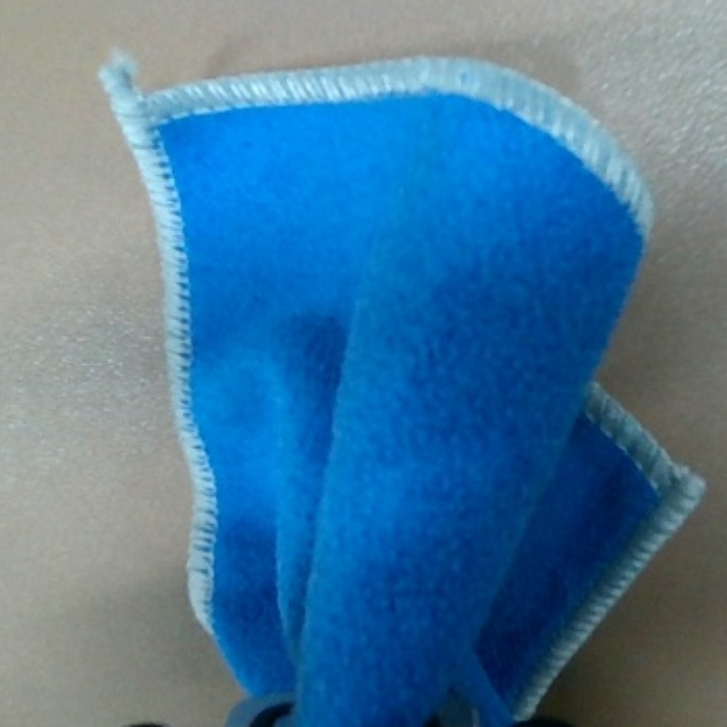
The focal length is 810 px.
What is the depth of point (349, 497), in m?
0.106
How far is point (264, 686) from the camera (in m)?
0.165
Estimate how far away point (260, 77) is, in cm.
14.9
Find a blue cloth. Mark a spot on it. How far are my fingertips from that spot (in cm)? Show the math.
Where the fingertips would meet: pixel (365, 653), depth ≈ 16.4 cm
Blue cloth: pixel (401, 244), depth ≈ 10.9 cm
Ahead = object depth − fingertip depth = 10.9 − 16.4 = -5.5 cm
Right of the fingertips ≈ 0.9 cm
Down from the fingertips ≈ -7.6 cm
Total distance = √(ahead² + right² + down²) = √((-5.5)² + 0.9² + (-7.6)²) = 9.4 cm
